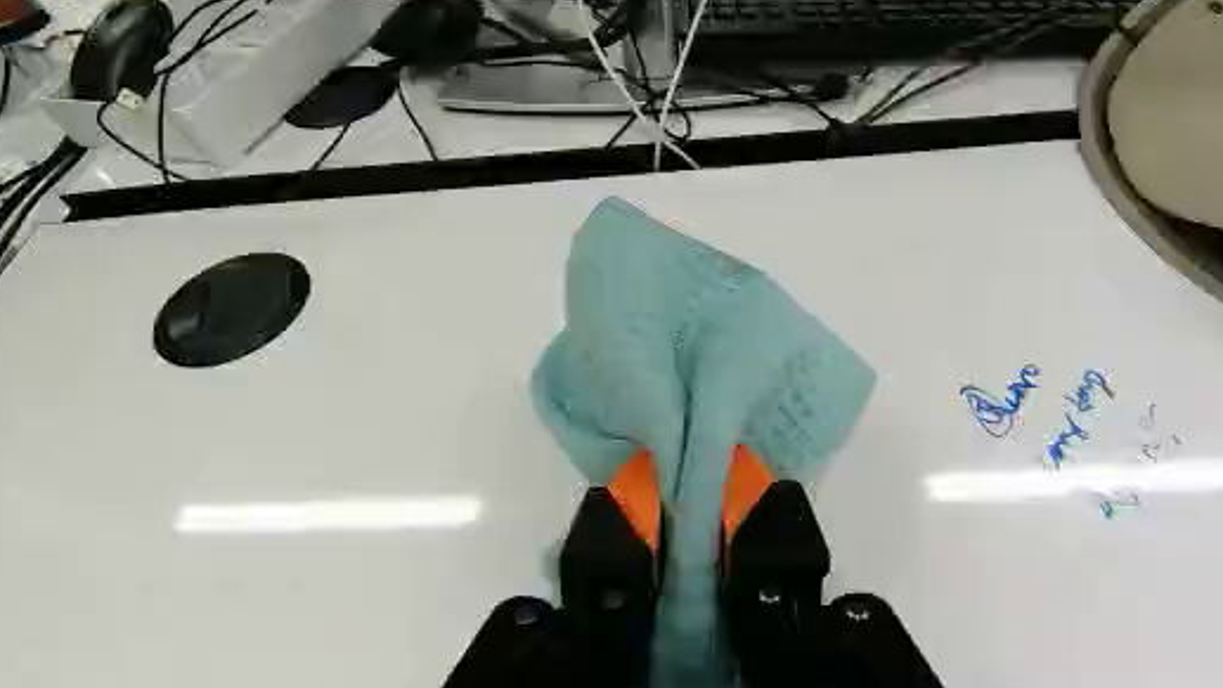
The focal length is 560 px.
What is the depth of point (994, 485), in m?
0.252
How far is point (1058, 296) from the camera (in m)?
0.312
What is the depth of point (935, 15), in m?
0.419
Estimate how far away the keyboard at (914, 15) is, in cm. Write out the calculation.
Actual size ~ 31.9 cm
Endpoints: (702, 21), (1126, 10)
Size in pixels = sqrt((1126 - 702)**2 + (21 - 10)**2) = 424 px
Depth = focal length * actual size / size in pixels = 560 * 31.9 / 424 = 42.1 cm
